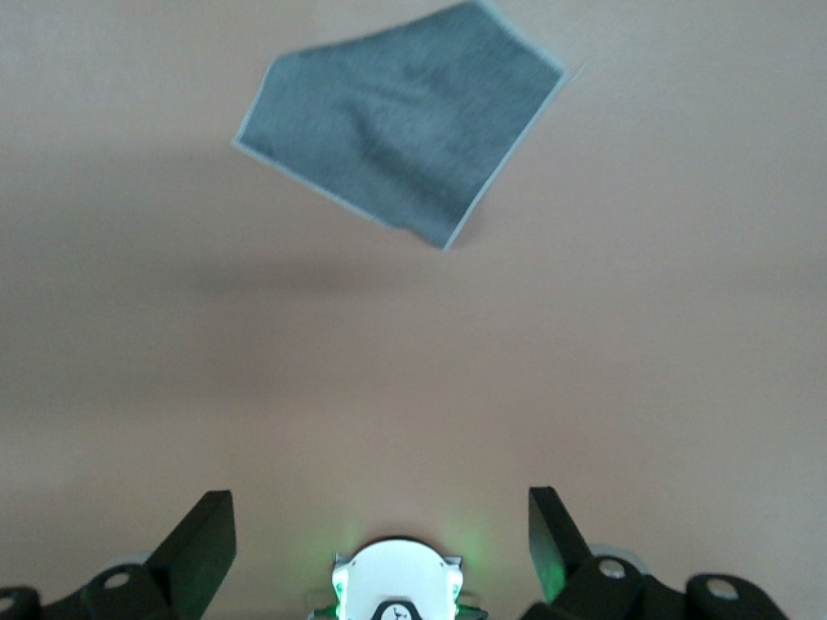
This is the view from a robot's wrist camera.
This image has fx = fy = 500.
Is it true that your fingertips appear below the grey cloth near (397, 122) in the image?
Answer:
yes
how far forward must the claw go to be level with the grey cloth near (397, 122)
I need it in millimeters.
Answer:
346 millimeters
